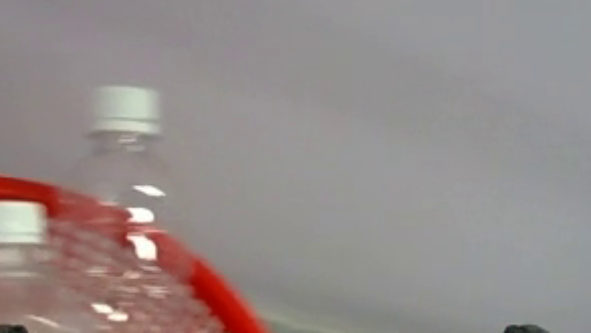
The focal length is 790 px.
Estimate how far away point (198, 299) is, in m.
0.40
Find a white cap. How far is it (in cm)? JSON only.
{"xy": [124, 109], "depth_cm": 36.0}
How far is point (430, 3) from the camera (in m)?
0.52
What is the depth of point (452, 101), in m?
0.58
